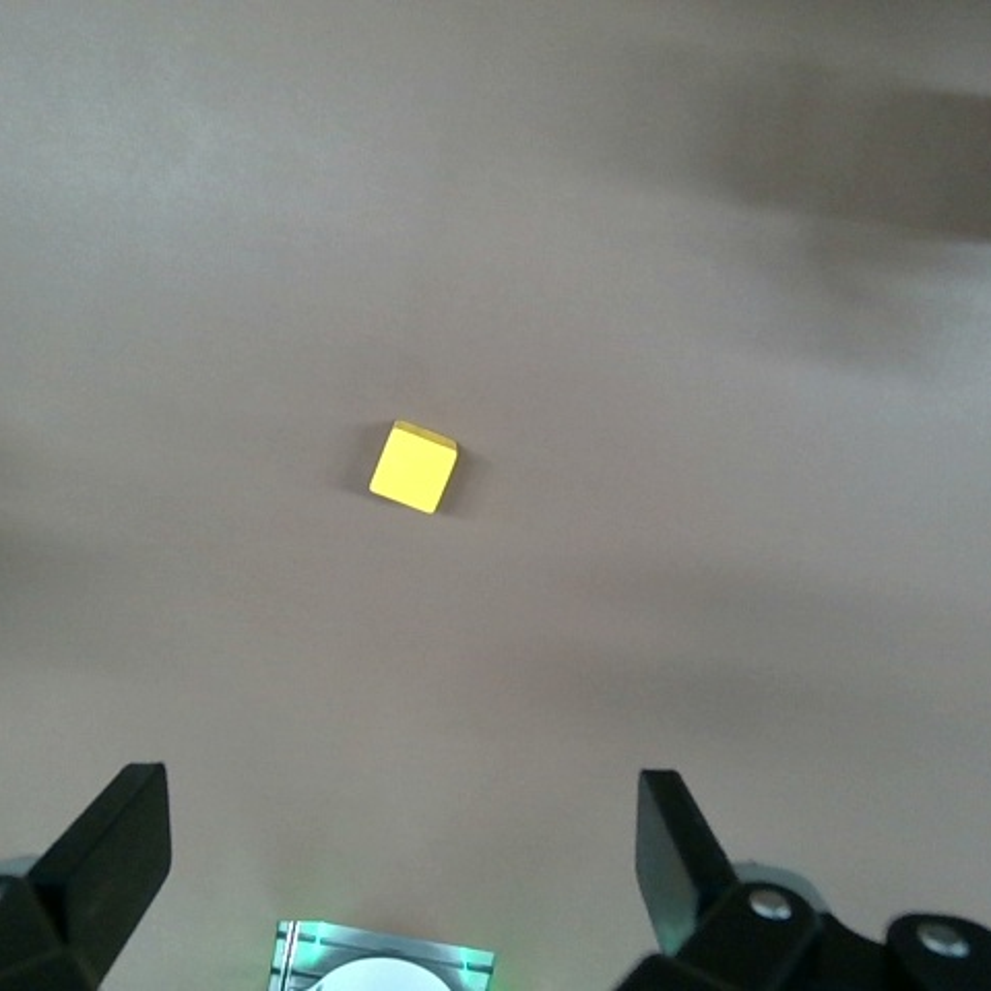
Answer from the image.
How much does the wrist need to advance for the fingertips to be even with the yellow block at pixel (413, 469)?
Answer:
41.1 centimetres forward.
